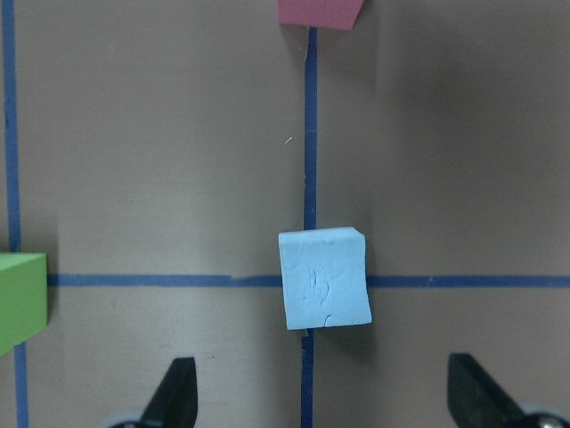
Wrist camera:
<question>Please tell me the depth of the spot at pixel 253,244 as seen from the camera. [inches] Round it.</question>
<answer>It's 13 in away.</answer>
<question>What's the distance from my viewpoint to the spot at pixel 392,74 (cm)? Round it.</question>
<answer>Roughly 33 cm.</answer>
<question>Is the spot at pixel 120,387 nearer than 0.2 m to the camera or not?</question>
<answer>nope</answer>
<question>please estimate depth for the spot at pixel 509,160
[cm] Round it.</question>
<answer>The spot at pixel 509,160 sits about 34 cm away.</answer>
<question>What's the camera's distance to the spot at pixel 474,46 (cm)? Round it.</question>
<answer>Roughly 33 cm.</answer>
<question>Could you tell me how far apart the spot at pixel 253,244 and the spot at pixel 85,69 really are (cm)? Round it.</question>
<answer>They're about 19 cm apart.</answer>
